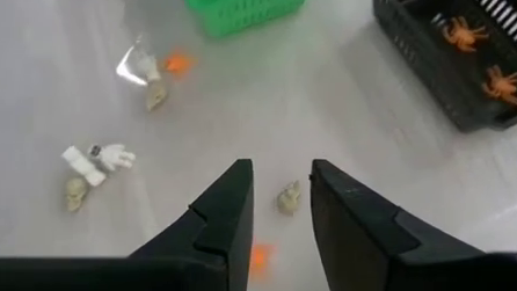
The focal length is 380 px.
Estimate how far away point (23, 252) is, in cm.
26.5
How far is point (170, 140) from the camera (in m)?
0.294
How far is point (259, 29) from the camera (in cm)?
33.4
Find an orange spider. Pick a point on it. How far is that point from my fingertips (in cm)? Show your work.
Where the fingertips would meet: at (289, 181), depth: about 10.9 cm
Orange spider: at (460, 36), depth: about 31.3 cm
Ahead = object depth - fingertip depth = 31.3 - 10.9 = 20.4 cm
Right of the fingertips: about 16.3 cm
Down from the fingertips: about -8.6 cm
Distance = sqrt(ahead^2 + right^2 + down^2) = sqrt(20.4^2 + 16.3^2 + (-8.6)^2) = 27.5 cm
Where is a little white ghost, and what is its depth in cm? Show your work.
Position in the image: (110, 154)
Opposite edges: (92, 158), (135, 156)
Span in the image = sqrt((135 - 92)^2 + (158 - 156)^2) = 43 px
True span: about 3.2 cm
Distance from the camera = focal length * true span / span in the image = 380 * 3.2 / 43 = 28.3 cm
